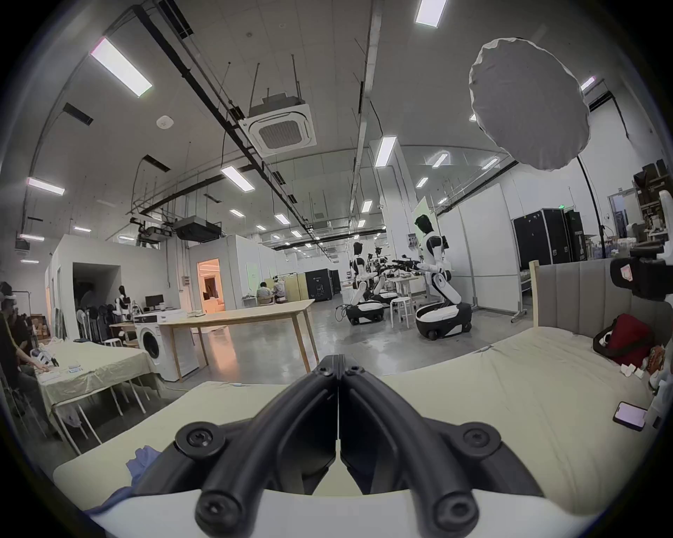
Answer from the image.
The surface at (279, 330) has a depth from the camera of 4.37m.
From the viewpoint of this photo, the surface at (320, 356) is 2.39m away.
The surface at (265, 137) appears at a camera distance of 2.55m.
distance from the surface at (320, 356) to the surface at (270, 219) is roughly 7.52m
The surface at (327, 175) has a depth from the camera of 7.38m.
